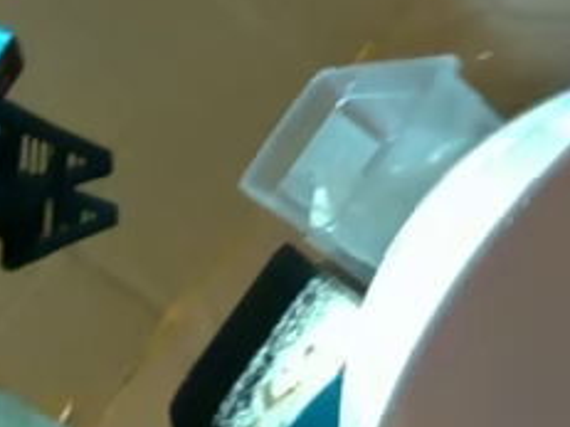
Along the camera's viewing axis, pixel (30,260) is 51 centimetres out.
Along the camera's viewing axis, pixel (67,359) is 110 centimetres out.
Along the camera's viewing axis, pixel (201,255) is 112 centimetres out.
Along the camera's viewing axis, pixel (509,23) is 73 centimetres out.
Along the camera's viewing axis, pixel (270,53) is 109 centimetres out.
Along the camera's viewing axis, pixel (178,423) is 70 centimetres out.
